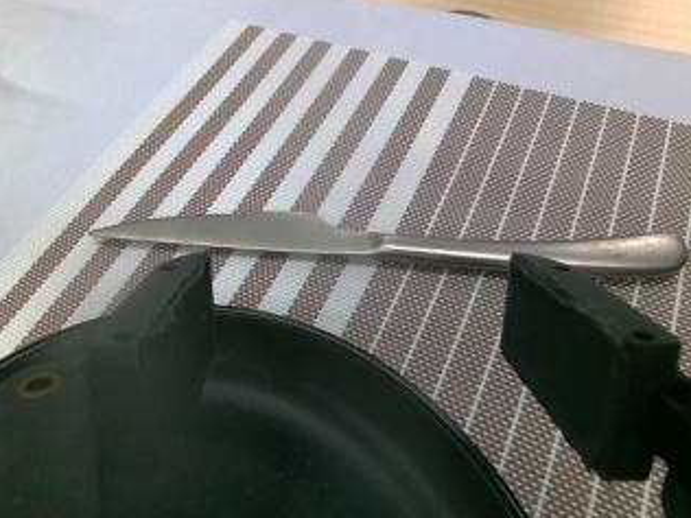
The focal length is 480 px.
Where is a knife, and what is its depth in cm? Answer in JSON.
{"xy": [291, 232], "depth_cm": 19.6}
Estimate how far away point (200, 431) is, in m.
0.149
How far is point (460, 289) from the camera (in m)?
0.175
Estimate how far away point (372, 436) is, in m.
0.137
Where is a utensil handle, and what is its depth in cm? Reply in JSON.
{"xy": [648, 254], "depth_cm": 17.0}
